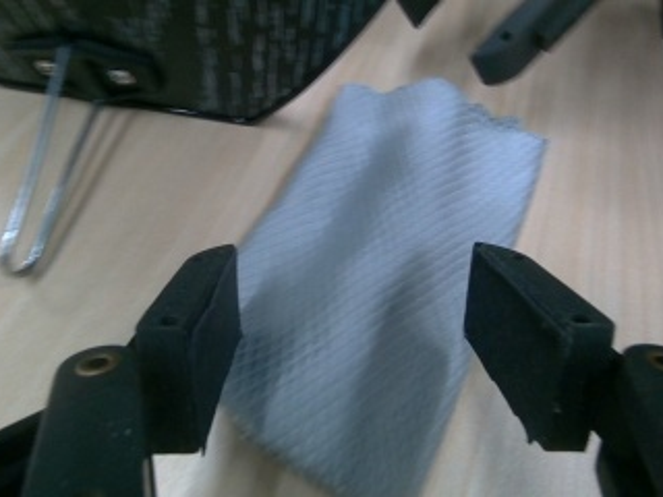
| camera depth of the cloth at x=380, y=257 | 12.1 centimeters |
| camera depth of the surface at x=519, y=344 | 7.7 centimeters |
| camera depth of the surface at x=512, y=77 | 15.1 centimeters |
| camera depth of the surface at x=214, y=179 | 15.4 centimeters |
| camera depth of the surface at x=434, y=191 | 14.2 centimeters |
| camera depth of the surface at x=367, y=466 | 9.9 centimeters |
